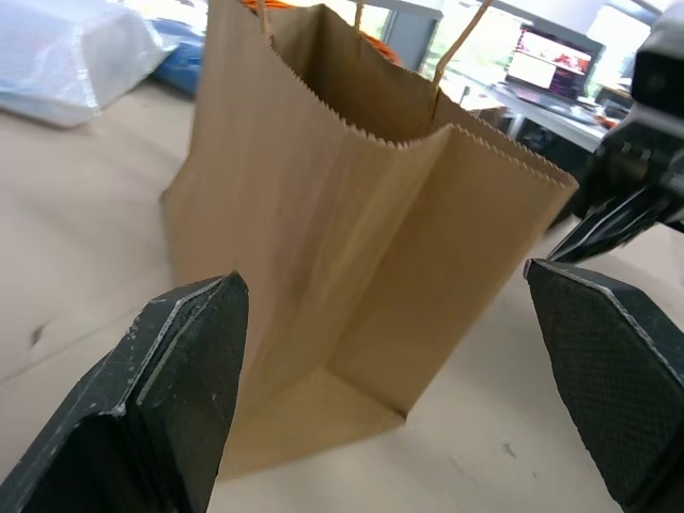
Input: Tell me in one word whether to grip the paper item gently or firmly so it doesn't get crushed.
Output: Gently
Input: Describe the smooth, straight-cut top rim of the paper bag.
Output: The top rim of the paper bag is not smooth and straight-cut; it has a jagged, zigzag edge.
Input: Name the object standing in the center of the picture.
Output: It is a brown paper bag with an open top.
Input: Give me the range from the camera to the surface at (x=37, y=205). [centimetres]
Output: 26.2 cm
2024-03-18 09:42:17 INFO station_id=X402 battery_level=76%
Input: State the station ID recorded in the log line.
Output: The station ID recorded is X402.
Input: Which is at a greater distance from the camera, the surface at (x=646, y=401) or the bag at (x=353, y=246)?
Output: The bag at (x=353, y=246)
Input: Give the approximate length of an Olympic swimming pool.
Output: 50 meters
